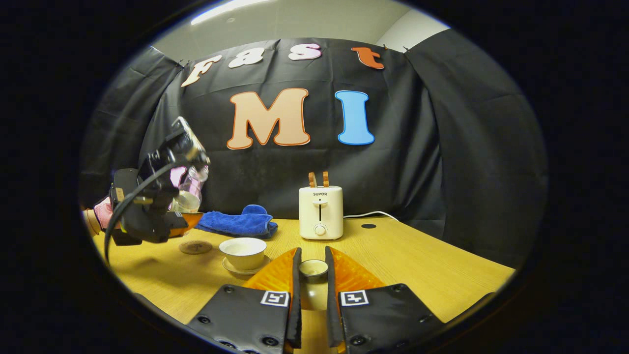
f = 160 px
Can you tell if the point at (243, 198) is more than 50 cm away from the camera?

Yep.

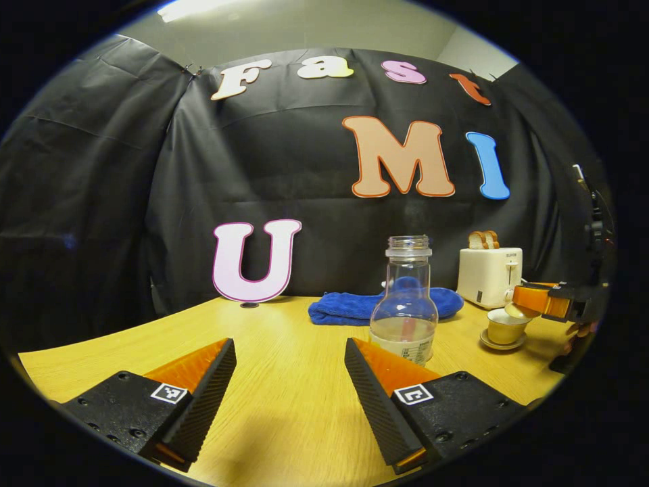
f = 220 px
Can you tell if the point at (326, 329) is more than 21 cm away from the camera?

Yep.

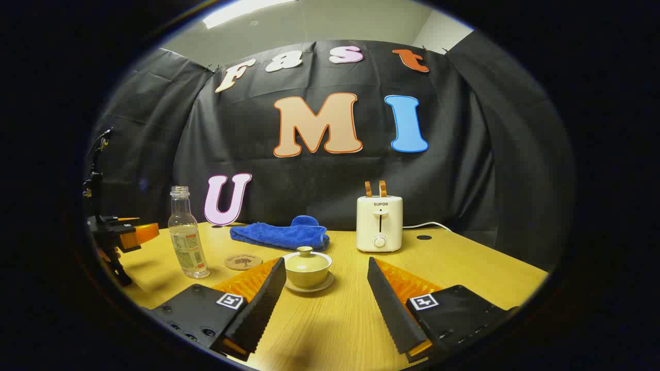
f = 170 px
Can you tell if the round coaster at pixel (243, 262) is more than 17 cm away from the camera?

Yep.

